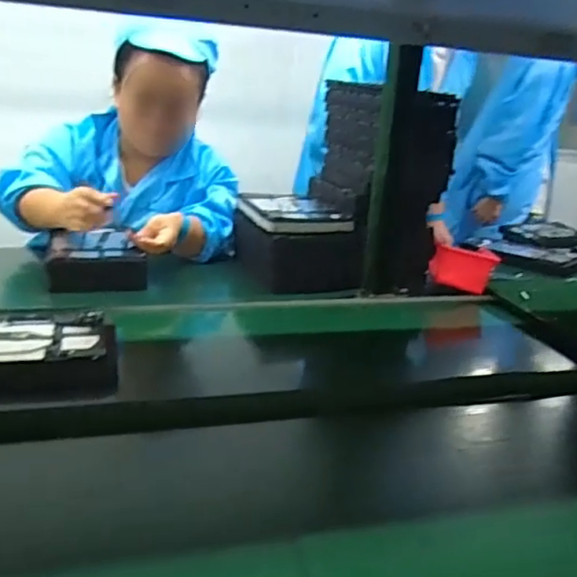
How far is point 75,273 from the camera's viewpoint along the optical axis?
37.87 inches

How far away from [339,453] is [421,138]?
2.032 ft

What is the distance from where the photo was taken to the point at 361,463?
3.973ft

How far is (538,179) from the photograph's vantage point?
6.963ft

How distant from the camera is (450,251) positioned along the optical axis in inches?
44.18

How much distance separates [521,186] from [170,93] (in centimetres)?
143.0

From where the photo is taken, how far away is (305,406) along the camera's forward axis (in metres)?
1.195

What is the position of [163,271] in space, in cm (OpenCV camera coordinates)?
(-25.0, -3.4, 122.8)

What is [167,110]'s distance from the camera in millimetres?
1146

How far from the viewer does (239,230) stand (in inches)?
47.92

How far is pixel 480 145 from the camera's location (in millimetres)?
2105

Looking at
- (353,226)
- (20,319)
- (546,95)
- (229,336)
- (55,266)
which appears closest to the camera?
(20,319)

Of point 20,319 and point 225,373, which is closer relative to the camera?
point 20,319

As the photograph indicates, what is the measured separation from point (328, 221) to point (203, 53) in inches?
16.21

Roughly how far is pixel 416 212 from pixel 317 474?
1.768 ft

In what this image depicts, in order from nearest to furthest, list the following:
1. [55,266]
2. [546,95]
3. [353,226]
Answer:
[55,266] < [353,226] < [546,95]

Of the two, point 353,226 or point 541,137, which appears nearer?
point 353,226

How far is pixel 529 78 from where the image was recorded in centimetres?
195.5

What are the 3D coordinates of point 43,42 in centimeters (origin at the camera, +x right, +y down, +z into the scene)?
(-95.1, -95.7, 237.7)

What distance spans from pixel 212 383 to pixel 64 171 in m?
0.568

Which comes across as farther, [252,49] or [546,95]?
[252,49]

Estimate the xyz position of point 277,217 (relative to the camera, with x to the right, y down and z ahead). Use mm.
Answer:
(-19, -119, 1024)

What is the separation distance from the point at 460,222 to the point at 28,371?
181.7 cm
